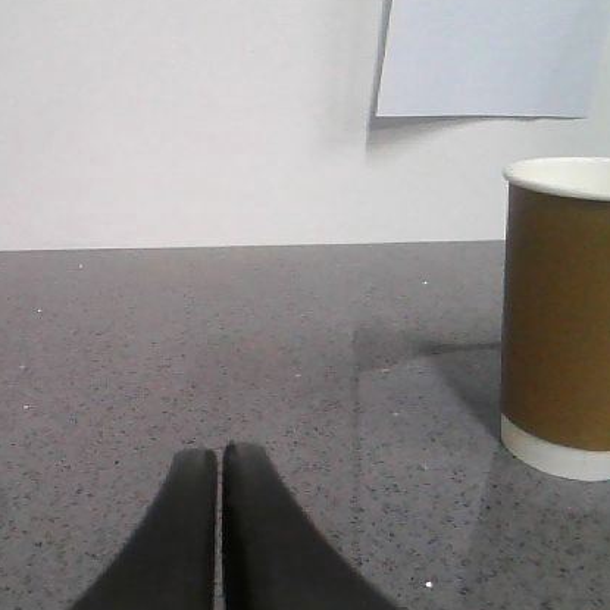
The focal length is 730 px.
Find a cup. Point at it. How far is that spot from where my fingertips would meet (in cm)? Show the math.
Where the fingertips would meet: at (218, 492), depth ~ 12.0 cm
Cup: at (591, 315), depth ~ 29.1 cm
Forward = object depth - fingertip depth = 29.1 - 12.0 = 17.1 cm
Right of the fingertips ~ 14.8 cm
Down from the fingertips ~ -2.8 cm
Distance = sqrt(forward**2 + right**2 + down**2) = sqrt(17.1**2 + 14.8**2 + (-2.8)**2) = 22.8 cm
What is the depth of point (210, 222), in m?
0.666
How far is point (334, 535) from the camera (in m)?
0.273
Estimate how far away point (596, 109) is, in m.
0.648
